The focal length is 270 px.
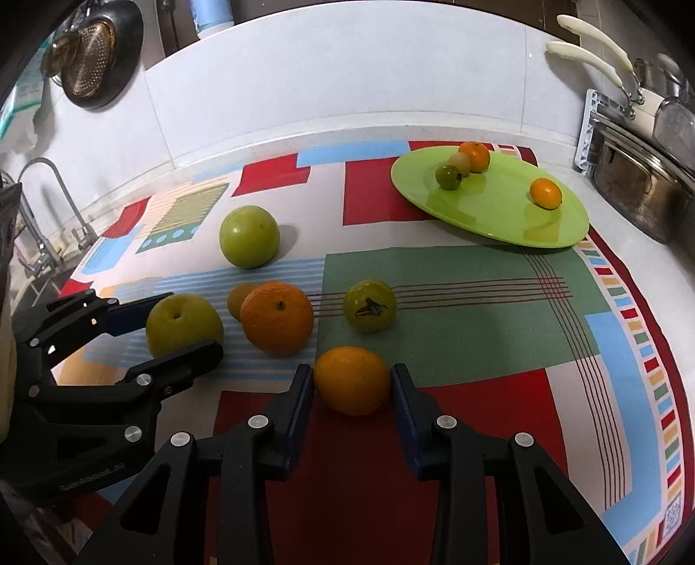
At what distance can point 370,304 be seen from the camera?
137 mm

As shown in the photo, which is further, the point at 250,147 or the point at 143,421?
the point at 250,147

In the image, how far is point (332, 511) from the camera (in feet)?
0.300

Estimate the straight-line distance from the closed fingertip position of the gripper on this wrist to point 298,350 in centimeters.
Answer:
3.3

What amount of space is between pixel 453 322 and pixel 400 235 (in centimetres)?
9.0

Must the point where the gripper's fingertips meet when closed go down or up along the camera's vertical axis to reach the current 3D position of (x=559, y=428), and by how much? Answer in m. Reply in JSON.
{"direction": "down", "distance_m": 0.033}

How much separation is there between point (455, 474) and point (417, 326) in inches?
4.14

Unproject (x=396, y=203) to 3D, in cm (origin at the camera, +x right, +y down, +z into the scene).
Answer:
(4.3, -9.1, 24.3)

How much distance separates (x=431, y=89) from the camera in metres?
0.280

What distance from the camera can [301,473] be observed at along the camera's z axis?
10.5 centimetres

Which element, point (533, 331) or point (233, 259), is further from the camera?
point (233, 259)

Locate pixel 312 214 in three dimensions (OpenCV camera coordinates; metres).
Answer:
(-0.038, -0.081, 0.247)

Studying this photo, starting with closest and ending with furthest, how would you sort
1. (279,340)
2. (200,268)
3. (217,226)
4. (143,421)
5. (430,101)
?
(143,421) → (279,340) → (200,268) → (217,226) → (430,101)

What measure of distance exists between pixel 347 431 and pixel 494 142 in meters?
0.426

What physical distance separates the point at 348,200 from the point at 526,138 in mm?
325

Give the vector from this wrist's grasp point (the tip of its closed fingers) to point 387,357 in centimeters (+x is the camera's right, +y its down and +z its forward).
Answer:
(1.8, -0.5, 1.3)

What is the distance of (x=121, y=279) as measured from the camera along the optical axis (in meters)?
0.228

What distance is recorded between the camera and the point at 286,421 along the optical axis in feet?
0.257

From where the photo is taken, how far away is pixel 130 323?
0.120m

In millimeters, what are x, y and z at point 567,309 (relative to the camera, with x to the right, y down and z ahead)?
(152, 8, 144)

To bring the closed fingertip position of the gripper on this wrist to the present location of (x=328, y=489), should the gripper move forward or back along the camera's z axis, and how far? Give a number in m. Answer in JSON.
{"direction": "back", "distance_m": 0.030}

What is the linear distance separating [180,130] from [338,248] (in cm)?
37.0

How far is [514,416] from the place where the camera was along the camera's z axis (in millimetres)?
109

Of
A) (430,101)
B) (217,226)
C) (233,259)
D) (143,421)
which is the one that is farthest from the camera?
(430,101)

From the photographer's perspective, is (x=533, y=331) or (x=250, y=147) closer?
(x=533, y=331)

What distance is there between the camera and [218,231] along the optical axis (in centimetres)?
25.2

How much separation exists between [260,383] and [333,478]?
66 millimetres
